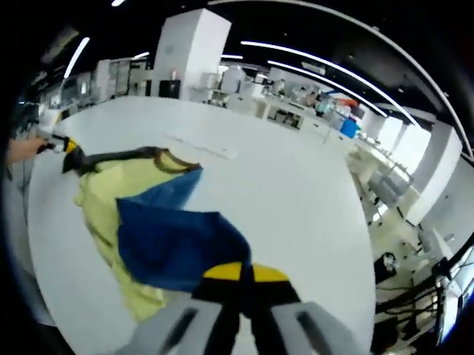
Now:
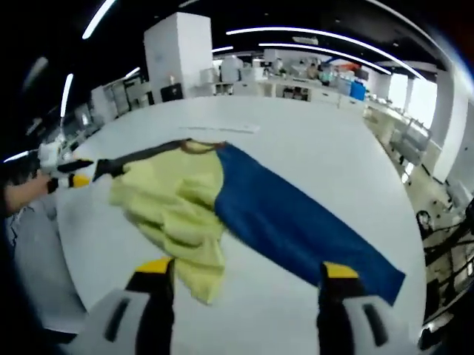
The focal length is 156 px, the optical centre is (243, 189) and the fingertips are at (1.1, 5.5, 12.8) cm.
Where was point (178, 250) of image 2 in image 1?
[124, 275]
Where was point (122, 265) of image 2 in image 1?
[73, 276]
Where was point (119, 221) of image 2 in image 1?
[78, 224]
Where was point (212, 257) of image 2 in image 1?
[153, 291]
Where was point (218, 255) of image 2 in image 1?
[157, 291]
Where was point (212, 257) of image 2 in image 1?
[152, 291]
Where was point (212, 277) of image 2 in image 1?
[150, 307]
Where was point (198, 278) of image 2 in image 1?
[138, 303]
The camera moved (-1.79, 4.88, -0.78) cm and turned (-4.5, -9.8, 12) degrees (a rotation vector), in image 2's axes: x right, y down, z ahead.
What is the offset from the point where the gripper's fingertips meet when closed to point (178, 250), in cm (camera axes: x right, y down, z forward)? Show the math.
Same point in image 1: (124, 275)
Lens distortion: too large to triangulate
Depth: about 17.8 cm
Right of the camera: about -8.4 cm
Down from the camera: about 7.9 cm
From the fingertips = (right, down, depth) - fingertips = (-8.4, 7.9, 17.8) - (1.1, 5.5, 12.8) = (-9.5, 2.4, 5.0) cm
Would closing now pinch that exact spot? no
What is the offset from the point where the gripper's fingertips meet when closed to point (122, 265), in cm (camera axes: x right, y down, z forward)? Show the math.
Same point in image 1: (73, 276)
Lens distortion: too large to triangulate
Depth: about 16.0 cm
Right of the camera: about -18.3 cm
Down from the camera: about 11.5 cm
From the fingertips = (right, down, depth) - fingertips = (-18.3, 11.5, 16.0) - (1.1, 5.5, 12.8) = (-19.4, 6.0, 3.2) cm
Would closing now pinch that exact spot? no
